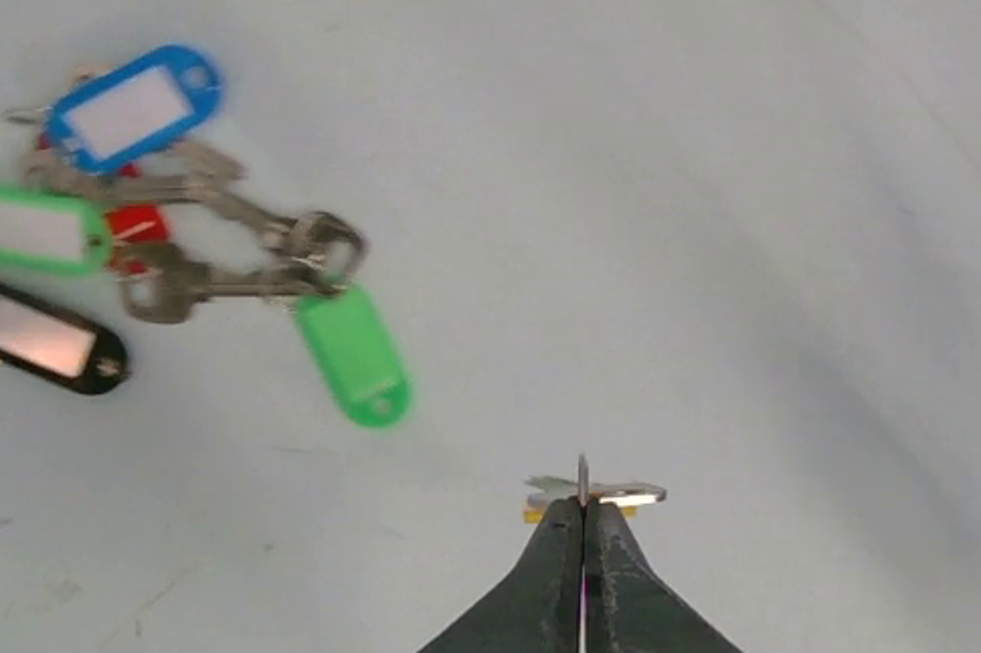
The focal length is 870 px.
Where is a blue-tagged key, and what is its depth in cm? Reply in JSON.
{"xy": [126, 112], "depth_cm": 24.0}
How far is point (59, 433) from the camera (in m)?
0.259
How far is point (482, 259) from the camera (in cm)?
27.1
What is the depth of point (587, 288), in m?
0.277
